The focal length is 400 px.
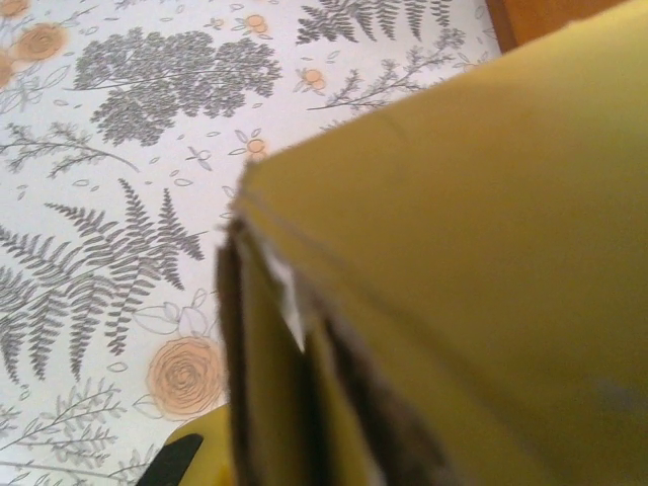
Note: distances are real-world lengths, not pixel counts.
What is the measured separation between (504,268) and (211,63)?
220 millimetres

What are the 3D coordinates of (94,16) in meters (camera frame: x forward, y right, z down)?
(0.266, -0.159, -0.155)

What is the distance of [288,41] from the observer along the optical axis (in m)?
0.263

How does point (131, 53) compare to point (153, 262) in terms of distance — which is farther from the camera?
point (131, 53)

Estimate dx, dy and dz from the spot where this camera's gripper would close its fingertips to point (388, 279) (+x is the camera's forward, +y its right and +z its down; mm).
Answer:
(61, 22, -20)

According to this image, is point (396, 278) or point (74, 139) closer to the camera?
point (396, 278)

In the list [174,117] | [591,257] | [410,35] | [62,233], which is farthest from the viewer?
[410,35]

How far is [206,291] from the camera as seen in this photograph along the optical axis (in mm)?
214

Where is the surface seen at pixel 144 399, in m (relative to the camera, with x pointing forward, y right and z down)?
(0.198, -0.093, 0.079)

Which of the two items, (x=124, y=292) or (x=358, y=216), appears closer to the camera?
(x=358, y=216)

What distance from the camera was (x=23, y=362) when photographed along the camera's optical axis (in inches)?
7.94

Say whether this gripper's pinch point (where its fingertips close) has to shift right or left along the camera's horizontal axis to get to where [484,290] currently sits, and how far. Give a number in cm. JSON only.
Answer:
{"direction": "right", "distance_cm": 5.8}

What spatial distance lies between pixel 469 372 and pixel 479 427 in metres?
0.085

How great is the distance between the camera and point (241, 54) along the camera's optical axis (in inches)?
10.21

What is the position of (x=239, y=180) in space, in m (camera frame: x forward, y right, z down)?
(0.228, -0.051, -0.036)

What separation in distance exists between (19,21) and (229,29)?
14.0 cm

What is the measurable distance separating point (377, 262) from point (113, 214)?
160mm

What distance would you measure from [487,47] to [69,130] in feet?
0.906

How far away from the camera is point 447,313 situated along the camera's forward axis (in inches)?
5.85

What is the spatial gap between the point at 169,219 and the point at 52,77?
13.0 cm

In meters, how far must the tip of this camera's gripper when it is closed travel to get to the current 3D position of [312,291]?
0.062

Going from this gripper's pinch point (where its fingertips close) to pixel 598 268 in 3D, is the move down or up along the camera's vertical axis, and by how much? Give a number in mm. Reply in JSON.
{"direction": "up", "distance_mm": 25}

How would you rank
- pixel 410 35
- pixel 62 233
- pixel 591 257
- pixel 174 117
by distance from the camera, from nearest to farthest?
pixel 591 257 → pixel 62 233 → pixel 174 117 → pixel 410 35

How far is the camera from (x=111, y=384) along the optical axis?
200mm

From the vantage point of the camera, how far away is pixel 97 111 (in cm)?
24.5

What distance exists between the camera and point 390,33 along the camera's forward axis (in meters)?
0.267

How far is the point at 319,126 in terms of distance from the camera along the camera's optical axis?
0.804ft
